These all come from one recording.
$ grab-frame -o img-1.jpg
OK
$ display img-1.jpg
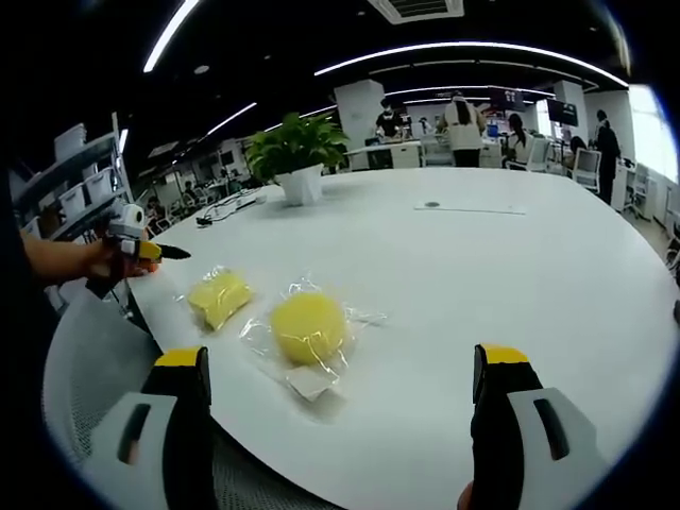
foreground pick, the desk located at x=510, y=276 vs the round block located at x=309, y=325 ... round block
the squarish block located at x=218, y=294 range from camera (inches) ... 12
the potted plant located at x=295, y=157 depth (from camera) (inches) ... 27
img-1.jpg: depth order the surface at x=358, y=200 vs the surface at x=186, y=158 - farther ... surface at x=186, y=158
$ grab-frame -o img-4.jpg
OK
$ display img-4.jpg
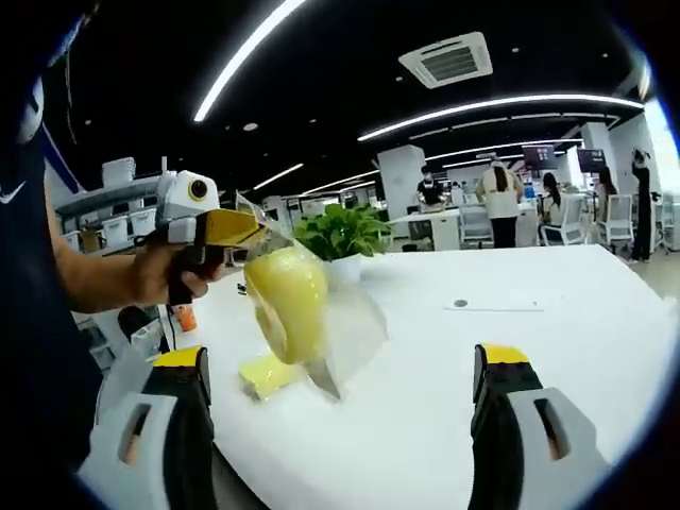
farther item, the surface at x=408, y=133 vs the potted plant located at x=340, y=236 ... surface at x=408, y=133
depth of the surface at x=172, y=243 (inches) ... 6
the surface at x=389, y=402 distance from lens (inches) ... 11
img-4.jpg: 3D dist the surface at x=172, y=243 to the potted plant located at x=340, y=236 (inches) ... 24
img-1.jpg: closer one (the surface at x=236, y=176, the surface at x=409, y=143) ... surface at x=409, y=143
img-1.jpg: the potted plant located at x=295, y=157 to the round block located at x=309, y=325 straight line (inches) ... 24
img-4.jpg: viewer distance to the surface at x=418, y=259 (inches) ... 40
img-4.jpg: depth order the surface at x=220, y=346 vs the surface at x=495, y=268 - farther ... surface at x=495, y=268
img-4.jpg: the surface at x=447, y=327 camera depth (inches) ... 17
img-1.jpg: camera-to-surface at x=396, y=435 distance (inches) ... 5
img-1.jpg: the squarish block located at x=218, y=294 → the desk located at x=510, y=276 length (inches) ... 17
